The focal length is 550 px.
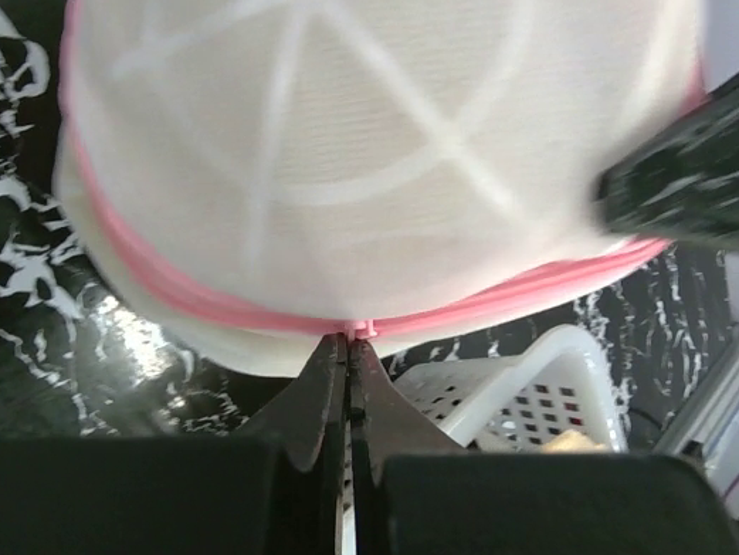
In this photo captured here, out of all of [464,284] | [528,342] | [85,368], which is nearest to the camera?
[464,284]

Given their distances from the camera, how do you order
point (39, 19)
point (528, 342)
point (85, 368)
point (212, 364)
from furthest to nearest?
point (528, 342)
point (212, 364)
point (85, 368)
point (39, 19)

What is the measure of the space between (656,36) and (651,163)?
0.024 m

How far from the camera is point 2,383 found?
211mm

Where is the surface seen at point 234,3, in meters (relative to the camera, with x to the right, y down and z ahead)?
(-0.027, -0.056, 0.111)

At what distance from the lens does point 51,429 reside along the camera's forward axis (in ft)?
0.734

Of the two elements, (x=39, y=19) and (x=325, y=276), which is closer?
(x=325, y=276)

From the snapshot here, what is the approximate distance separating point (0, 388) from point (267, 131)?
0.171 m

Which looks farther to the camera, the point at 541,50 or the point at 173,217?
the point at 173,217

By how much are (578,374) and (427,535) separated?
272mm

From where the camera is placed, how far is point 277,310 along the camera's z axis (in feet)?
0.442

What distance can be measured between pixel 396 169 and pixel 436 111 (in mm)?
14

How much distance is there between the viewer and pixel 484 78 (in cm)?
10.4

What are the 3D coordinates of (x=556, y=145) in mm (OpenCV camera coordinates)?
(37, -26, 109)

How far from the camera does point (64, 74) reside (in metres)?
0.213

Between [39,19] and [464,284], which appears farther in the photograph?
[39,19]

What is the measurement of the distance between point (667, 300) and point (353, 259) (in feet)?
1.742

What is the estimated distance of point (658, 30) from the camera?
103mm

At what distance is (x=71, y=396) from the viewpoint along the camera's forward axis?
0.745 ft

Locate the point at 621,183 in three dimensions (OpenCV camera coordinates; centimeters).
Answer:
(5.0, -1.9, 11.0)

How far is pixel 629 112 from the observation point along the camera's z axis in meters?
0.108

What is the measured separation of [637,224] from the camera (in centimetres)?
11.2

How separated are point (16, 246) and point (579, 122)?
0.674 ft
